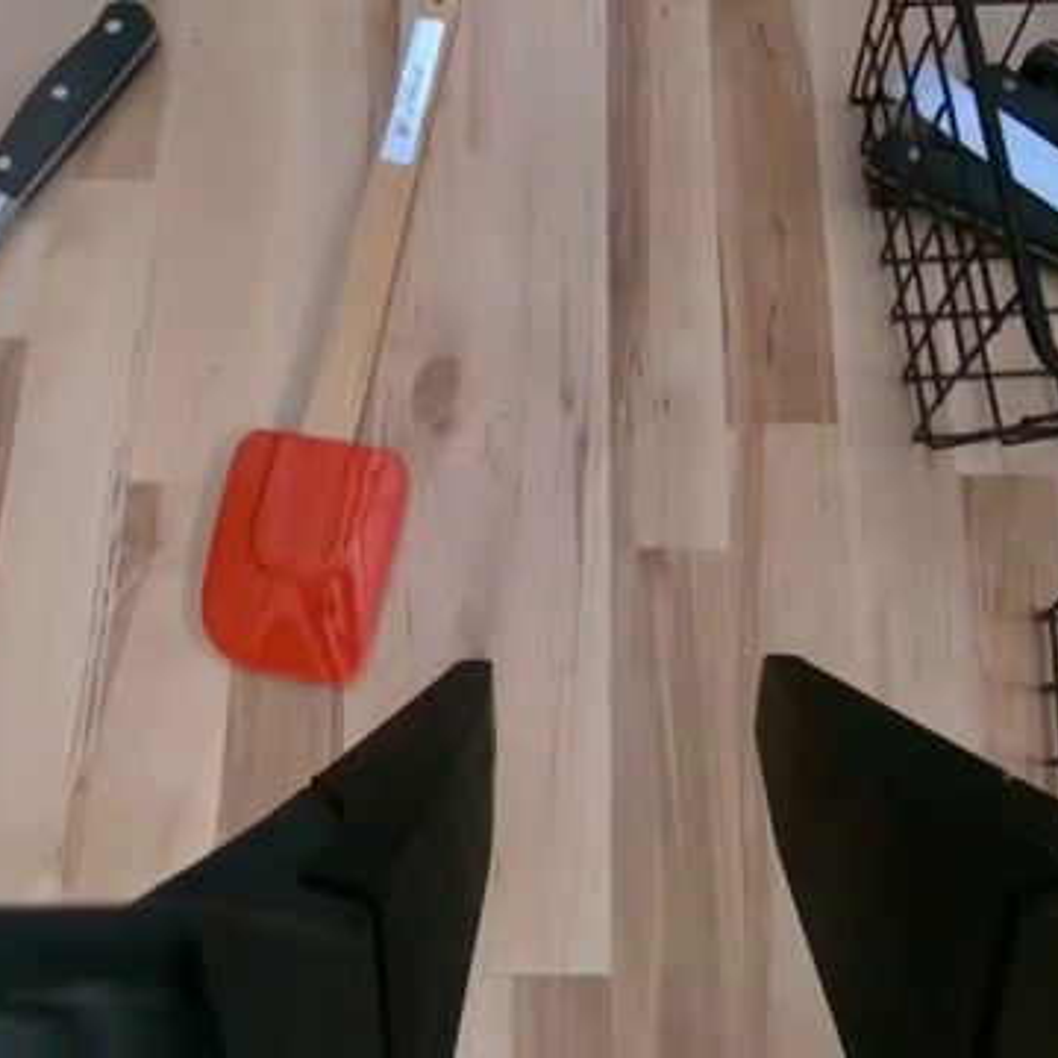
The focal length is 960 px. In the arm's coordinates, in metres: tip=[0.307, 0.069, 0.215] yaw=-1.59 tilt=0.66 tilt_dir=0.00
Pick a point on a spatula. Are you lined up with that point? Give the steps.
Spatula: at (304, 553)
Going straight down, the gripper lands at: (590, 783)
Error right in the image ≈ -0.098 m
Error up in the image ≈ 0.075 m
Image right, in the arm's axes = (cos(yaw), sin(yaw)) = (cos(-1.59), sin(-1.59)) = (-0.019, -1.000)
Image up, in the arm's axes = (-sin(yaw), cos(yaw)) = (1.000, -0.019)
Move = error right * image right + error up * image up = -0.098 * (-0.019, -1.000) + 0.075 * (1.000, -0.019) = (0.077, 0.097) m
Target = tip + move = (0.307, 0.069) + (0.077, 0.097) = (0.384, 0.166) m
Length of the move = sqrt(0.077^2 + 0.097^2) = 0.124 m
Lined up (within 0.02 m)? 0.124 >= 0.02, so no
